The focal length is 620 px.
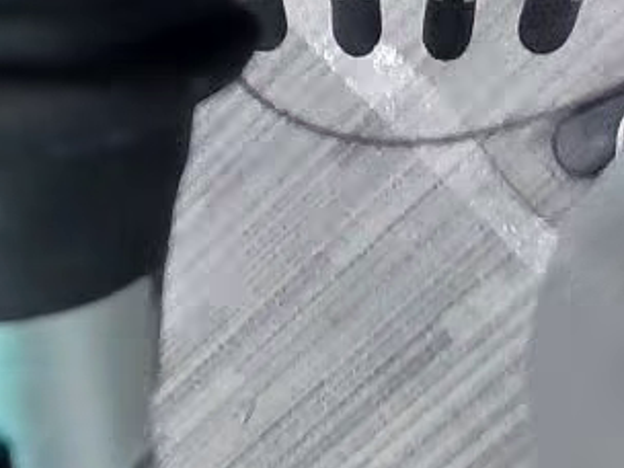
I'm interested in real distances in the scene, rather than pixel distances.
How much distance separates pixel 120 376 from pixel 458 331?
0.535 metres

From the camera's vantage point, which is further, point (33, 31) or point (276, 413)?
point (276, 413)

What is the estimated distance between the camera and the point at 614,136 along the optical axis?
51.6 cm

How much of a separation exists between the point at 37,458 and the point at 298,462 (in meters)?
0.597

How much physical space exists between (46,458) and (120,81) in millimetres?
44

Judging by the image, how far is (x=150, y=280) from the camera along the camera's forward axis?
0.245 ft

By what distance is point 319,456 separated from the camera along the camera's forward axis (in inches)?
24.81

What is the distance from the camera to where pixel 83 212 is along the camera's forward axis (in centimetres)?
6.2

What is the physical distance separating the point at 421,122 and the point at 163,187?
1.740ft

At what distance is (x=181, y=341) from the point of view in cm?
66.3

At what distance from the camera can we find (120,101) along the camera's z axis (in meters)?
0.056

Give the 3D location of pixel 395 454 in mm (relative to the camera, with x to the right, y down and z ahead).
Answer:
(79, 205, 608)

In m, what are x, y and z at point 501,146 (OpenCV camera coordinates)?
(0.173, -0.080, 0.554)

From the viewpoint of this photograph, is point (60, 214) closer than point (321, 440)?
Yes

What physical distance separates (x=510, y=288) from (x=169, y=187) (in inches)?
21.07

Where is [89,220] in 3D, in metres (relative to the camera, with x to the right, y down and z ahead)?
(-0.022, -0.001, 0.063)

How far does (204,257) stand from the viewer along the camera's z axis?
2.123 ft

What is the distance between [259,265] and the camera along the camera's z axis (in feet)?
2.068

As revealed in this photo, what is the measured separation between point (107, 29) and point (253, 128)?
57.6cm

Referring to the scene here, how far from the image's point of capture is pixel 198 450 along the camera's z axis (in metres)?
0.668

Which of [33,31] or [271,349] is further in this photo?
[271,349]
